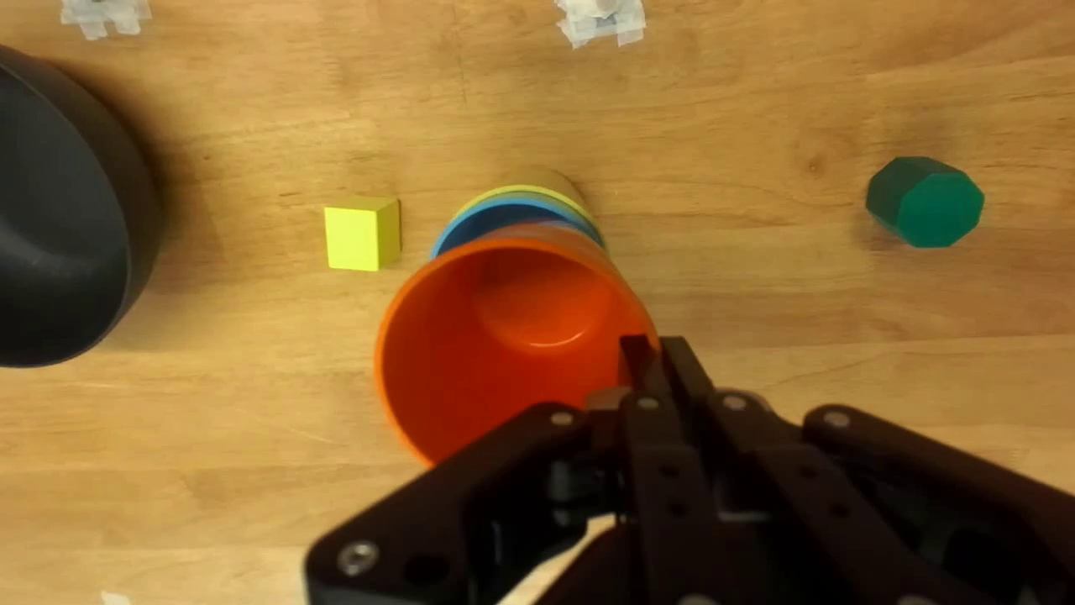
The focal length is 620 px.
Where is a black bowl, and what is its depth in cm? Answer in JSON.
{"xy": [80, 207], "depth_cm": 35.8}
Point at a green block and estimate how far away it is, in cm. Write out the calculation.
Location: (924, 196)
Edge pixels: (883, 168), (968, 232)
Span in the image = sqrt((968 - 883)^2 + (232 - 168)^2) = 106 px
Actual span ≈ 5.1 cm
Depth = focal length * actual span / span in the image = 620 * 5.1 / 106 = 29.8 cm
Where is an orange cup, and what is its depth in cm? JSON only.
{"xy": [509, 318], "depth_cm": 23.7}
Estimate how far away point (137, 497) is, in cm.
45.7
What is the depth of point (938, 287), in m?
0.350
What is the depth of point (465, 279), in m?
0.226
